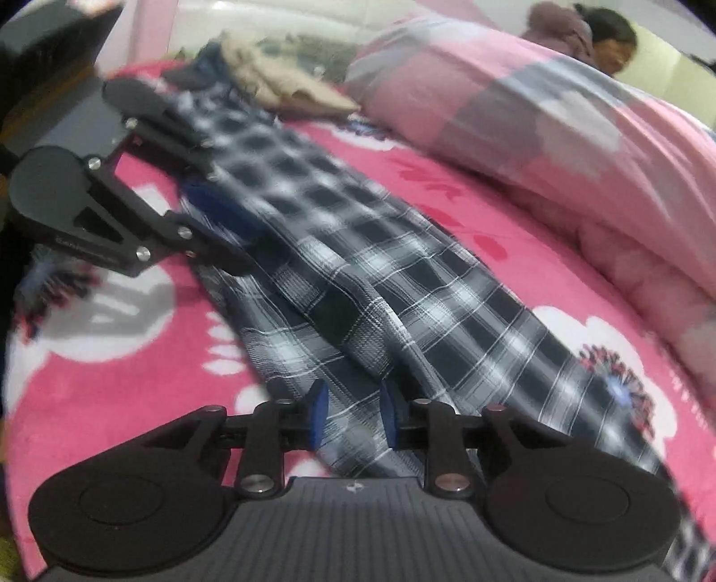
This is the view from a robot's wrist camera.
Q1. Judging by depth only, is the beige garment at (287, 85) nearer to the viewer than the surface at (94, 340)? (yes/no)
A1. No

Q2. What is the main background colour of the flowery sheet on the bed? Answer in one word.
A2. Pink

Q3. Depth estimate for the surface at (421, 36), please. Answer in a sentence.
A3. It's about 18.9 inches away.

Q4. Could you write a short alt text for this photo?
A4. Black robotic grippers handling a plaid cloth on a floral bed.

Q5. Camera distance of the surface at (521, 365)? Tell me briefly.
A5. Close to 9.2 inches.

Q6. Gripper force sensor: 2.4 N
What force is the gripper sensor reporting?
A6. 2.4 N

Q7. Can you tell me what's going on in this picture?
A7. Two black grippers are at a bed with a flowery pink sheet, where one seems to be holding part of a dark checked cloth, with pillows and other crumpled cloth behind.

